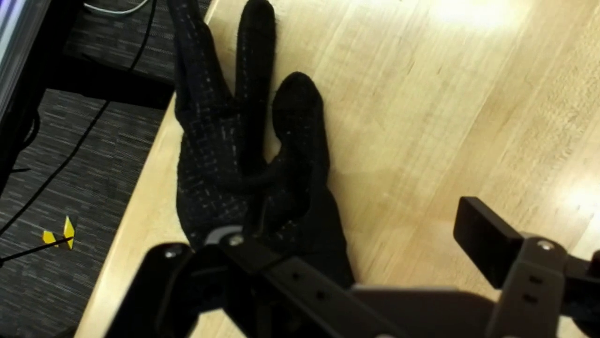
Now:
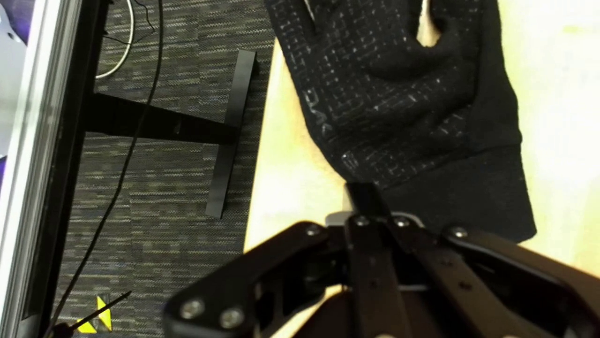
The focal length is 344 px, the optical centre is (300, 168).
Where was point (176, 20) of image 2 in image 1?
out of view
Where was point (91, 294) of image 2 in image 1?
[62, 212]
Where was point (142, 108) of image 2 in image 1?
[124, 77]
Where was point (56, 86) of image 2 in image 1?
[12, 68]
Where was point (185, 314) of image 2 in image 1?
on the gripper
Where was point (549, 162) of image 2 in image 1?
hidden
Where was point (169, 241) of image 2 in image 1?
hidden
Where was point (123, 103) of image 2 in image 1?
[103, 70]
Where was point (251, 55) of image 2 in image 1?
hidden
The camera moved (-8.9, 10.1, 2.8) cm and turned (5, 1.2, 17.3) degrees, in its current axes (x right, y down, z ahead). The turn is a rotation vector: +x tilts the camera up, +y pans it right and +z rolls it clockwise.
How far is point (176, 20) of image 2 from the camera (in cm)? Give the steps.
Match in image 1: out of view, so can't triangulate
Depth ≈ 123.0 cm
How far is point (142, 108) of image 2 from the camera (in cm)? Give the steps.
Match in image 1: (124, 77)
Lens distortion: small
Without the rotation = (124, 77) rotated by (-5, -1.2, -17.3) degrees = (102, 164)
Parallax in y = 164 - 108 = 56 px
Pixels from centre = 164 - 168 = -4 px
Depth = (focal length * move down - pixels from centre * move ahead) / parallax = (344 * 10.1 - (-4) * 2.8) / 56 = (3474.4 - (-11.2)) / 56 = 3485.6 / 56 = 62.2 cm
